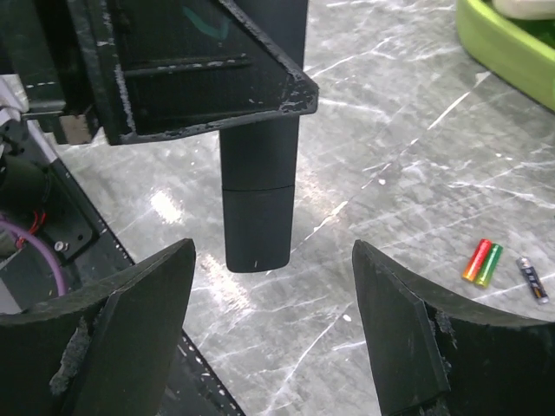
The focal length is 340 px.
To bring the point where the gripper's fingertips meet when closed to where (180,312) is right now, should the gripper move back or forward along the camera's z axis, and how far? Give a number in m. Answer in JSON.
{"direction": "back", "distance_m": 0.019}

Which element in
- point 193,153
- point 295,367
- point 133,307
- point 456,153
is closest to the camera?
point 133,307

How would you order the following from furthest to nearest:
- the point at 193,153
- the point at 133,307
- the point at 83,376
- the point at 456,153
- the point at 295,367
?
the point at 193,153 → the point at 456,153 → the point at 295,367 → the point at 133,307 → the point at 83,376

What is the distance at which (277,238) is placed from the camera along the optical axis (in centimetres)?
19.1

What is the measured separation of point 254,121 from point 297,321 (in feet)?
0.801

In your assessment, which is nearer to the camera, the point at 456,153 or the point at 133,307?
the point at 133,307

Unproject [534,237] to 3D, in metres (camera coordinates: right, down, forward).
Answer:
(0.242, 0.031, 0.326)

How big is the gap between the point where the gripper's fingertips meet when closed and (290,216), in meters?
0.042

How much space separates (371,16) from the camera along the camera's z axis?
40.0 centimetres

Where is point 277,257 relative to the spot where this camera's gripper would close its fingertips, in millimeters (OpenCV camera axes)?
(1, 12, 49)

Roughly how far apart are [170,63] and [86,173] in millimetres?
339

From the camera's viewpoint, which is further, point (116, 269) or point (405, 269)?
point (116, 269)

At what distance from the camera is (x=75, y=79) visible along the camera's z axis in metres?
0.108

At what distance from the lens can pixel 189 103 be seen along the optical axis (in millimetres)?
133

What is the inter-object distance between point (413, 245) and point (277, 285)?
0.465ft

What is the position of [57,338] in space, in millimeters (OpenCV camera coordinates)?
(-41, 24, 62)

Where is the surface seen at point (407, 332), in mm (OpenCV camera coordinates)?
(30, 31, 82)

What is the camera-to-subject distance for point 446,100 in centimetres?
36.7

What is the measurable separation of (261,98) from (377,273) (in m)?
0.085

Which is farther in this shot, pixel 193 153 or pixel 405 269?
pixel 193 153

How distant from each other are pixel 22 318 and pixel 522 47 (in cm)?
38.0

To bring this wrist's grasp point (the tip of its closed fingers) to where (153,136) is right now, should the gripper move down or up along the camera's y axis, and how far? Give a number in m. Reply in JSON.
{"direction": "up", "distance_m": 0.044}

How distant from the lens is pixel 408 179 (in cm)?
35.3

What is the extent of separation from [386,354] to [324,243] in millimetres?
251

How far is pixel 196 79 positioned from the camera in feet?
0.426

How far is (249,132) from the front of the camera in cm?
15.7

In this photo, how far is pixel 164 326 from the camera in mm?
113
